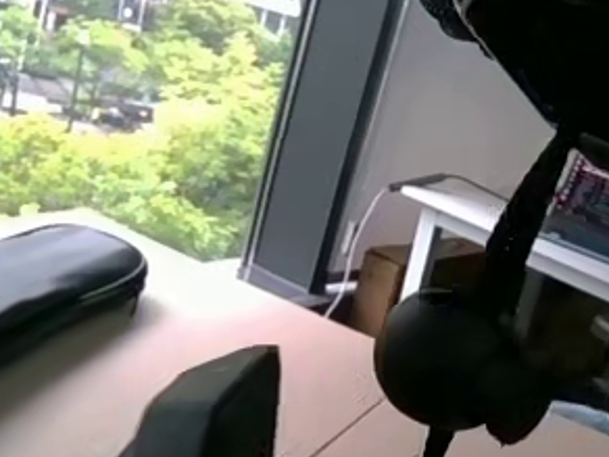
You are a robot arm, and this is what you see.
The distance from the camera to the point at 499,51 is 11.0 centimetres.
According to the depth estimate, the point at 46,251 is 57.2 centimetres from the camera.
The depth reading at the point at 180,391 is 8.4 centimetres.
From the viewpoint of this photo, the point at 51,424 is 45.1 centimetres away.
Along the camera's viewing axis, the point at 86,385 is 50.1 centimetres out.
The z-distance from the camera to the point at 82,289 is 56.1 centimetres.
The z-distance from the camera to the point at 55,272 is 55.1 centimetres.
